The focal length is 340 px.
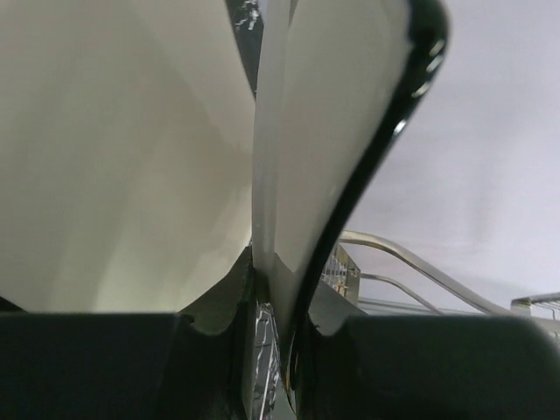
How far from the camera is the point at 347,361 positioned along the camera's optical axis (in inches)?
1.86

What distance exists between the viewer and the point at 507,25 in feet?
1.022

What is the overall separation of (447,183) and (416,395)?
1.807 feet

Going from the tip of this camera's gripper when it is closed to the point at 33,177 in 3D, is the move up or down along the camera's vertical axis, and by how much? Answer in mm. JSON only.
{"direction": "up", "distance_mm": 31}

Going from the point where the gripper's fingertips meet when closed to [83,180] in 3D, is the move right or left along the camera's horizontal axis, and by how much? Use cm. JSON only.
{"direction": "left", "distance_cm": 7.2}

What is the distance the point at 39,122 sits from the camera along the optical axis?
110 millimetres

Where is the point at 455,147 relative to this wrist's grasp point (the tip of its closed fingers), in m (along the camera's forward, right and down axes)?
(0.304, 0.235, -0.107)

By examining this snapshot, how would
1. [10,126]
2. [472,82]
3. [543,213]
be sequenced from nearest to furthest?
[10,126], [472,82], [543,213]

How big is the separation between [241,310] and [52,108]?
9.4cm

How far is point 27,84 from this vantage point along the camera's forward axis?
0.107 meters

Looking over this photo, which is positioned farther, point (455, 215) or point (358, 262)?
point (358, 262)

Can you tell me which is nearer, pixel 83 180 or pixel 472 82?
pixel 83 180

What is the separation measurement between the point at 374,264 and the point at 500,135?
497 millimetres

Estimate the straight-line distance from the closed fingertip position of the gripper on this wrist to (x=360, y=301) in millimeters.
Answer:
1017

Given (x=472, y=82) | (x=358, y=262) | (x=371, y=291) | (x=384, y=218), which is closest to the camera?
(x=472, y=82)

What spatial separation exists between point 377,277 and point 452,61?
1.463 ft

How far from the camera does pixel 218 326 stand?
0.216ft

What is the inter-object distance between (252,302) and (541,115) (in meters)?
0.429

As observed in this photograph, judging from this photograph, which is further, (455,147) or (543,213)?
(543,213)

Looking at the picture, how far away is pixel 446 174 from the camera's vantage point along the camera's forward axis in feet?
1.653

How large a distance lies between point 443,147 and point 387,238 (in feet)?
0.969

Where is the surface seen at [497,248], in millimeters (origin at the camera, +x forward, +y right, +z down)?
(644, 412, 66)

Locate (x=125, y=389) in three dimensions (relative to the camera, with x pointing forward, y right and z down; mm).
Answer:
(30, -14, 16)

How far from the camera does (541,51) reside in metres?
0.323

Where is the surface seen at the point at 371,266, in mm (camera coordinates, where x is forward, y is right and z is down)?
(875, 231, 137)

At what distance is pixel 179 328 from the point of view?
4.0cm

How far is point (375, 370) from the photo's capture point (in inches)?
1.55
